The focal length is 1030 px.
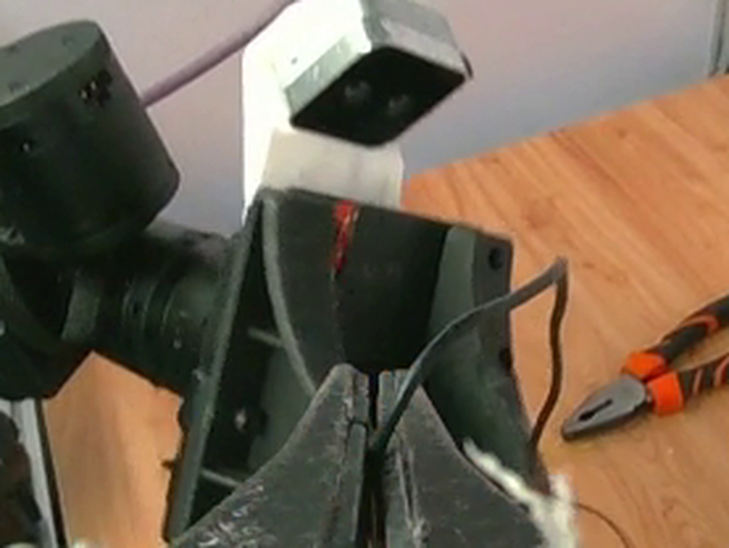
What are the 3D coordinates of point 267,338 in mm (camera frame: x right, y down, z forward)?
(-26, 17, 271)

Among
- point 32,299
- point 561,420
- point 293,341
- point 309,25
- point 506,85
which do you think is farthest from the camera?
point 506,85

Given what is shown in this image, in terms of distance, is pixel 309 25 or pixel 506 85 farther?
pixel 506 85

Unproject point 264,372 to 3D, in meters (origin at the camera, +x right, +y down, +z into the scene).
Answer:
(-0.027, 0.026, 0.274)

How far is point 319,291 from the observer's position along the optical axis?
26.5 cm

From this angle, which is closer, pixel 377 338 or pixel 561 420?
pixel 377 338

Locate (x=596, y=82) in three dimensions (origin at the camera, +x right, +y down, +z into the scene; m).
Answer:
(0.228, -0.187, 0.998)

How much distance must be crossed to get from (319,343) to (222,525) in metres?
0.17

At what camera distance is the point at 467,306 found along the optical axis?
31.2cm

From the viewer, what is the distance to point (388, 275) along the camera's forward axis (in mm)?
307

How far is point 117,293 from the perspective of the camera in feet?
1.13

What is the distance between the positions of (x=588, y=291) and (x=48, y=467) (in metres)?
0.43

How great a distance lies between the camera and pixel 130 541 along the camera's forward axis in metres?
0.69

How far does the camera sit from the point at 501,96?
3.175 ft

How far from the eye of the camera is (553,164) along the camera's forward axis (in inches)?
36.37

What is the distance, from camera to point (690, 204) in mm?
867

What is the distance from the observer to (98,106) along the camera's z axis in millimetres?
314

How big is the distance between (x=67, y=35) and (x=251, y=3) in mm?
512

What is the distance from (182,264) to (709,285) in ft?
1.85

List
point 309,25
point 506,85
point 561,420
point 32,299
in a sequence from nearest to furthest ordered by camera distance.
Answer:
point 309,25, point 32,299, point 561,420, point 506,85

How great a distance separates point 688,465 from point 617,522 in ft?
0.22

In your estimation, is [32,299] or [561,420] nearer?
[32,299]
